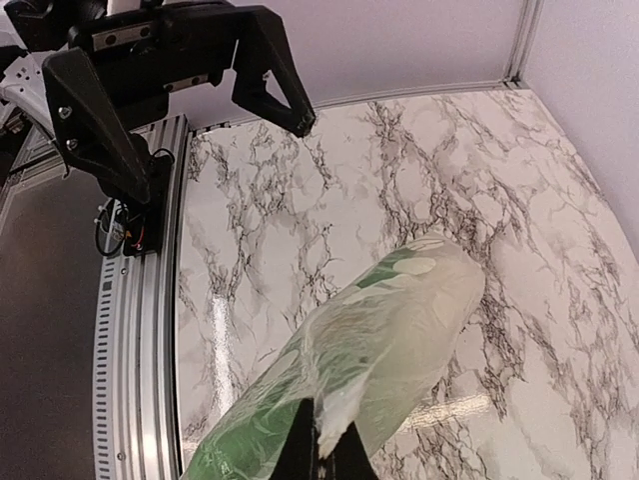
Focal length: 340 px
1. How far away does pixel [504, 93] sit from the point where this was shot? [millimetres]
578 millimetres
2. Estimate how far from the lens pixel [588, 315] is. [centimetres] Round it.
36 centimetres
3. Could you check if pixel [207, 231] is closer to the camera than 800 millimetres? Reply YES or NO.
YES
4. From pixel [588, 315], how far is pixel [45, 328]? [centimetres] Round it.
83 centimetres
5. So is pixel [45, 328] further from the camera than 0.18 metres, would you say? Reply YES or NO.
YES
